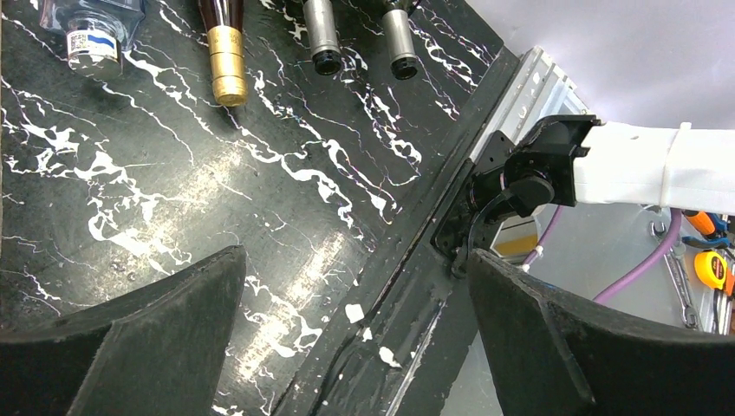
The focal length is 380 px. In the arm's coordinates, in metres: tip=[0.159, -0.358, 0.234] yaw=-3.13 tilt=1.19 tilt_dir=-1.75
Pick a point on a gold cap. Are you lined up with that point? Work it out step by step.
Gold cap: pixel (228, 61)
Where the gripper would land if lowered vertically: (255, 288)
Gap right in the picture ~ -0.048 m
Gap up in the picture ~ 0.187 m
Picture right, in the arm's axes = (cos(yaw), sin(yaw)) = (cos(-3.13), sin(-3.13)) = (-1.000, -0.012)
Picture up, in the arm's axes = (-sin(yaw), cos(yaw)) = (0.012, -1.000)
Move = gap right * picture right + gap up * picture up = -0.048 * (-1.000, -0.012) + 0.187 * (0.012, -1.000) = (0.050, -0.186) m
Target = tip + move = (0.159, -0.358) + (0.050, -0.186) = (0.209, -0.544) m
Distance to move = sqrt(0.050**2 + (-0.186)**2) = 0.193 m
Lined up (within 0.02 m)? 0.193 >= 0.02, so no
